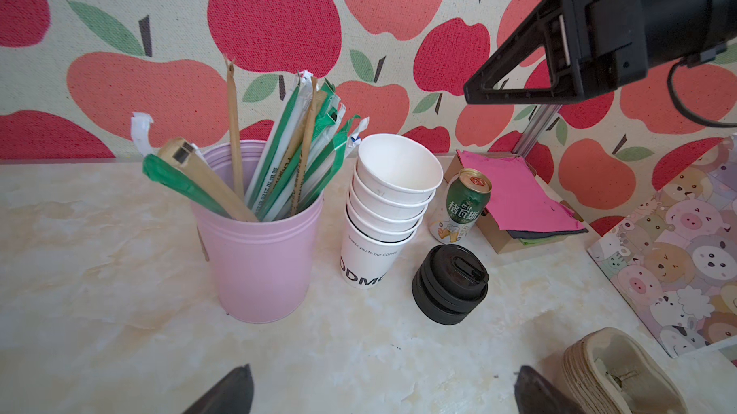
I'm trying to aim at the cup located at column 398, row 169 — tell me the sideways and up/down shift. Answer in metres. Use signs: + is left and down.
(-0.021, -0.003)
Would a 0.1 m advance of the TCP along its approach vector fall short of the cup located at column 398, row 169? (Y/N)
Y
You're trying to reach the can. Move left or right?
right
